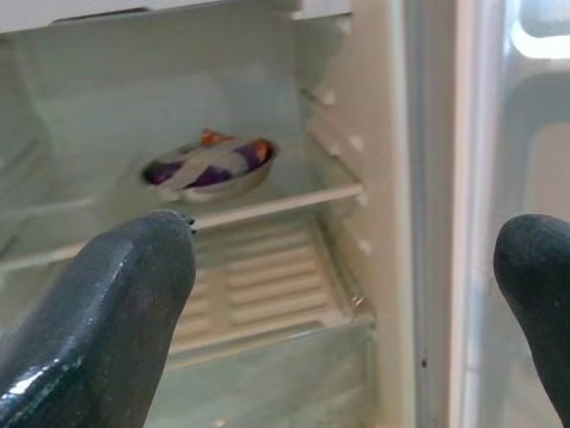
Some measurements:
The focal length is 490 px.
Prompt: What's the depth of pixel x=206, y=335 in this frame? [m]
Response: 0.576

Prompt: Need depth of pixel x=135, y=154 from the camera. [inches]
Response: 24.8

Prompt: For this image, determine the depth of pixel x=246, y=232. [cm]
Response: 75.3

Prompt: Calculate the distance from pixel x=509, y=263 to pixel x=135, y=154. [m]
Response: 0.589

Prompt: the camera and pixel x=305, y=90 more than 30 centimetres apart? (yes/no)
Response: Yes

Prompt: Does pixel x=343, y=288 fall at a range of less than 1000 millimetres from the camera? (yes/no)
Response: Yes

